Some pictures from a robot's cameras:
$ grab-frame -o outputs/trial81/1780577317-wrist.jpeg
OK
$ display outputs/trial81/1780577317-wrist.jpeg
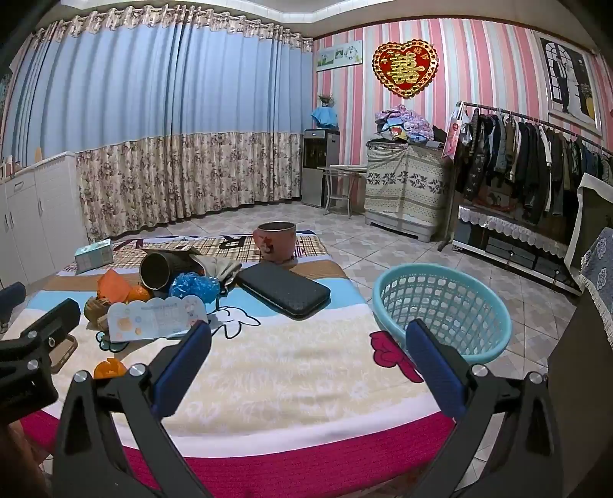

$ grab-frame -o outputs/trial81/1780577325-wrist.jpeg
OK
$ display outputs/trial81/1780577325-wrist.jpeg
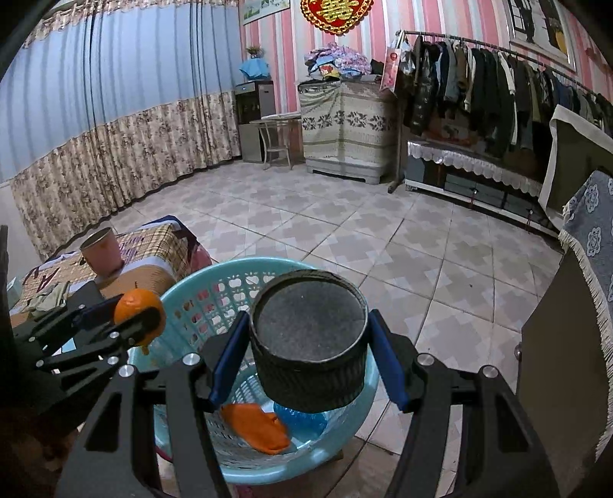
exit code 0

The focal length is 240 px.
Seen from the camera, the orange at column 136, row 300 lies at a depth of 14.3 centimeters.
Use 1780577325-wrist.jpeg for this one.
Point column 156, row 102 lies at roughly 175.2 centimeters from the camera.
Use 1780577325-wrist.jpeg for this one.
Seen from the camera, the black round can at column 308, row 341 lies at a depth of 9.2 centimeters.
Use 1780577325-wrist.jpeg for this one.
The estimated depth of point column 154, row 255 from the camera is 35.3 centimeters.
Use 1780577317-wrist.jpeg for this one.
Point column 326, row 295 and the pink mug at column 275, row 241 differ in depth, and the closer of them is point column 326, row 295.
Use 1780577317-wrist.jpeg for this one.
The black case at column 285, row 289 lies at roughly 36.1 centimeters from the camera.
